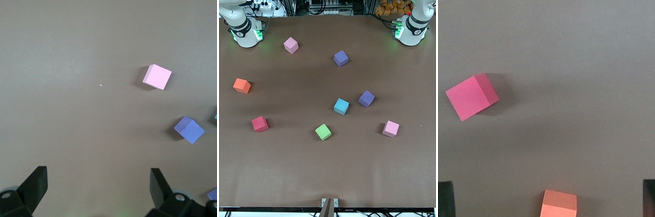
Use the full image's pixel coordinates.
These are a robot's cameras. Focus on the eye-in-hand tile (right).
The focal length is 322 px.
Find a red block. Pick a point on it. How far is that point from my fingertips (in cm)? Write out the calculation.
Where the fingertips would meet: at (549, 184), depth ~ 16.4 cm
Red block: at (472, 96), depth ~ 54.3 cm
Ahead = object depth - fingertip depth = 54.3 - 16.4 = 37.9 cm
Right of the fingertips ~ -15.6 cm
Down from the fingertips ~ -1.1 cm
Straight-line distance = sqrt(ahead**2 + right**2 + down**2) = sqrt(37.9**2 + (-15.6)**2 + (-1.1)**2) = 41.0 cm
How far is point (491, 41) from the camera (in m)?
0.605
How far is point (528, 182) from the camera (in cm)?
62.0
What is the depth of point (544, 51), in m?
0.602
